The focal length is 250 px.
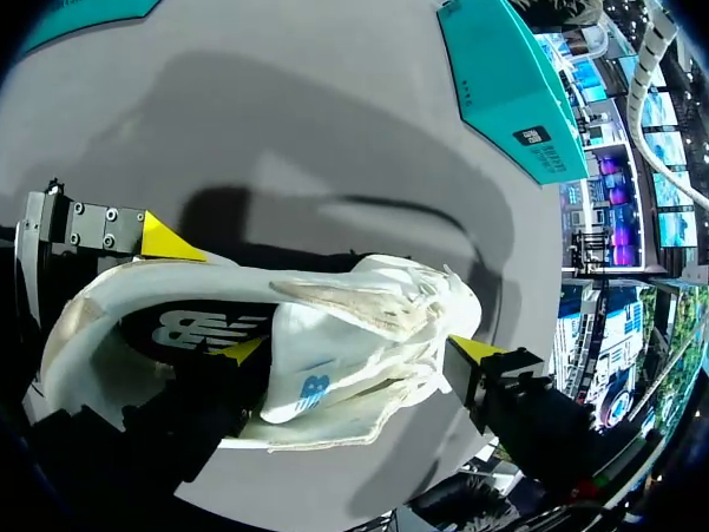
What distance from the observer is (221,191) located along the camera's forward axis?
0.147 metres

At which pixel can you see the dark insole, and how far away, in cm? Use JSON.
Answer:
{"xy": [202, 328], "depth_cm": 10.2}

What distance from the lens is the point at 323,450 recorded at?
19.1 centimetres

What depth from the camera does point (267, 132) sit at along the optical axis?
0.160 meters

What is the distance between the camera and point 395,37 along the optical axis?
220 mm

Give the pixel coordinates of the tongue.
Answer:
(354,303)

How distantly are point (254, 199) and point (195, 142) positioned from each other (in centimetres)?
6.3

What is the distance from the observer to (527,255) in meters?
0.403

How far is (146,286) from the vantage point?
0.211 feet

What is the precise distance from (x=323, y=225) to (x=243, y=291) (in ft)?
0.380

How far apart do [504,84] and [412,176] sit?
0.193 meters

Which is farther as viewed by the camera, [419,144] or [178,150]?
[419,144]

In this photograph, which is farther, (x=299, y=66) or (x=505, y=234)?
(x=505, y=234)

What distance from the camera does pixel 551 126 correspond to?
0.760 feet

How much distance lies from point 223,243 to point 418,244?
174mm

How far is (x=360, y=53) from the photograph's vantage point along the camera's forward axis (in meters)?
0.196

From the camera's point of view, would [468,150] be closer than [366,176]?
No

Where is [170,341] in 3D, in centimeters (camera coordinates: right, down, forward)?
(-9.3, 4.0, 9.7)

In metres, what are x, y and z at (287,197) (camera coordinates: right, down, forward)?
(-0.049, -0.049, 0.172)
